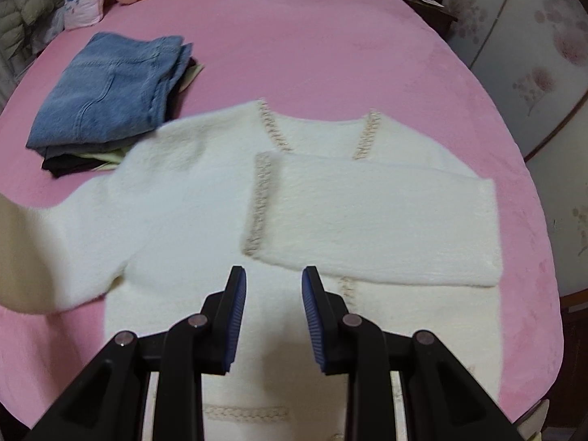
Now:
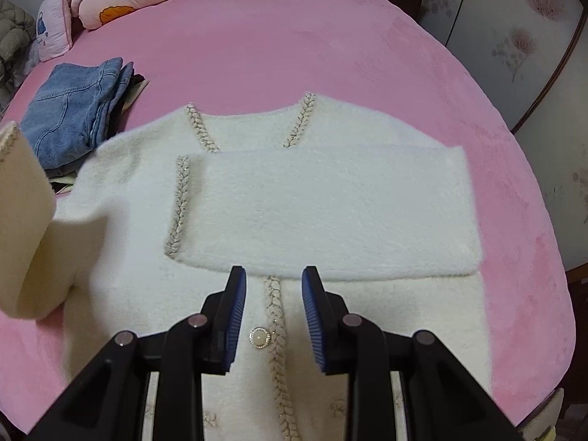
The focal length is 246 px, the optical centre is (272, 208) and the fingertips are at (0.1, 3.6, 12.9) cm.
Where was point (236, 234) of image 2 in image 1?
[315, 237]
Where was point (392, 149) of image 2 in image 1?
[441, 174]
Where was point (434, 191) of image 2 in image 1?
[470, 215]
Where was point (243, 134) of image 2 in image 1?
[314, 140]
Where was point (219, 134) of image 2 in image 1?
[291, 135]
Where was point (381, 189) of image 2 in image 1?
[433, 208]
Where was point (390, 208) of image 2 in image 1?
[439, 225]
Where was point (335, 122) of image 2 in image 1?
[396, 142]
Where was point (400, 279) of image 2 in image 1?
[444, 285]
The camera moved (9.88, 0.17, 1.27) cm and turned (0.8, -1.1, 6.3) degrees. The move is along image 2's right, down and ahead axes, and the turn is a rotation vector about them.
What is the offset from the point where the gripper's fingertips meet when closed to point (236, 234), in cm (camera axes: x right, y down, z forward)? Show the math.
In image 1: (315, 237)
Lens distortion: small
Corrected for the turn = (315, 237) rotated by (-0.8, 1.1, -6.3) degrees = (323, 235)
Parallax in x = 323 − 236 = 87 px
Pixels from centre = 323 − 272 = 51 px
Depth = (focal length × move right − pixels from centre × move ahead) ÷ parallax = (246 × 9.88 − 51 × 1.27) ÷ 87 = (2430.48 − 64.77) ÷ 87 = 2365.71 ÷ 87 = 27.2 cm
Right of the camera = (x − centre x) × depth ÷ focal length = (236 − 272) × 27.2 ÷ 246 = -4.0 cm
Down from the camera = (y − centre y) × depth ÷ focal length = (234 − 208) × 27.2 ÷ 246 = 2.9 cm
From the fingertips = (right, down, depth) − fingertips = (-4.0, 2.9, 27.2) − (0.1, 3.6, 12.9) = (-4.1, -0.7, 14.3) cm
Between the fingers? no
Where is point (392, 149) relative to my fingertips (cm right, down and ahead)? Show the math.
In image 1: (441, 174)
Lens distortion: too large to triangulate
Depth ≈ 29.7 cm
Right of the camera ≈ 16.1 cm
Down from the camera ≈ -7.9 cm
From the fingertips = (right, down, depth) − fingertips = (16.1, -7.9, 29.7) − (0.1, 3.6, 12.9) = (16.0, -11.5, 16.8) cm
Between the fingers? no
